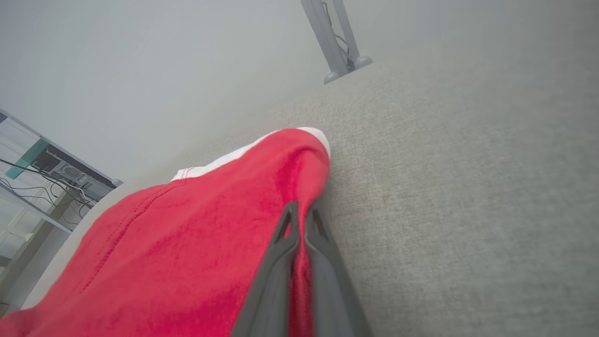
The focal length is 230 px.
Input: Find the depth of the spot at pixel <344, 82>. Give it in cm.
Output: 23.9 cm.
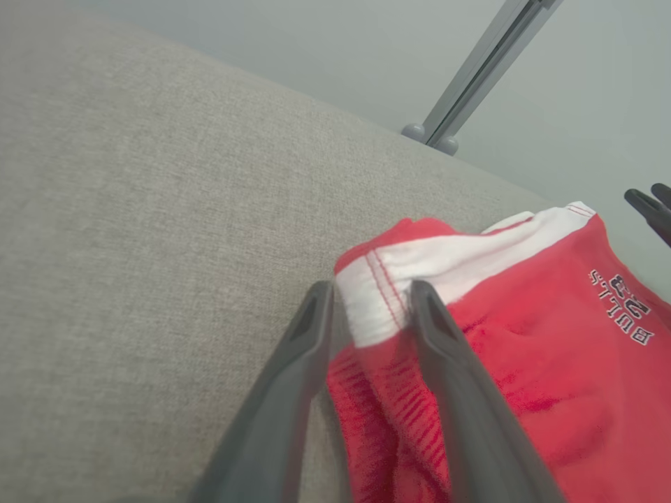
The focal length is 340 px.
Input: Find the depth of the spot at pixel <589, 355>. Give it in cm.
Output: 15.4 cm.
